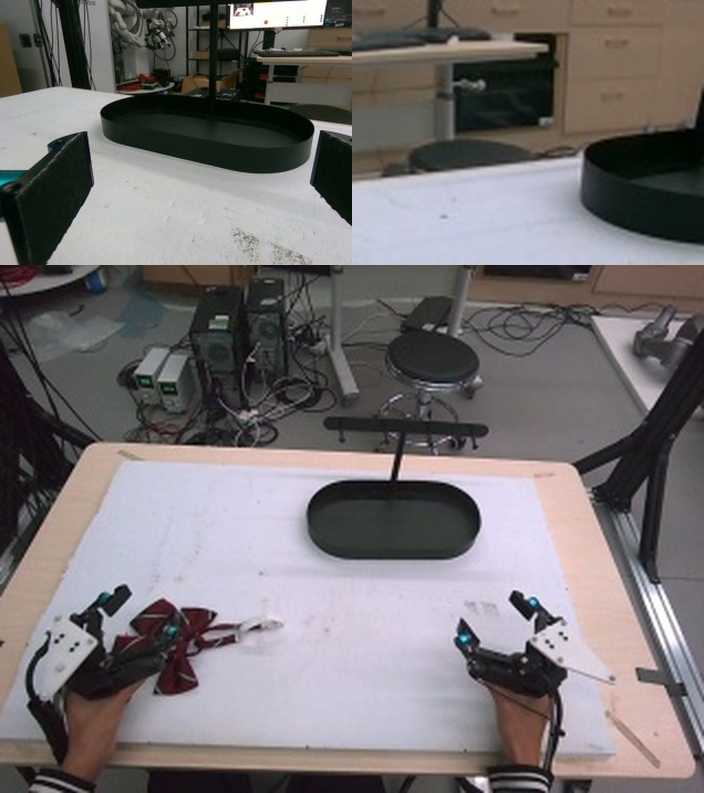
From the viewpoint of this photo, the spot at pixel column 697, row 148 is 52.1 cm away.
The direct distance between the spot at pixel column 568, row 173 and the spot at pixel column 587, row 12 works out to 260.7 cm.
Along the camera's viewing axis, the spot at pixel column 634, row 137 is 48.8 cm out.
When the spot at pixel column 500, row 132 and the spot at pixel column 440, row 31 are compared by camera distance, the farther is the spot at pixel column 500, row 132.
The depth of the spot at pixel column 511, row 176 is 48.1 cm.
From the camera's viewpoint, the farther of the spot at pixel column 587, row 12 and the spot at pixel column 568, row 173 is the spot at pixel column 587, row 12.
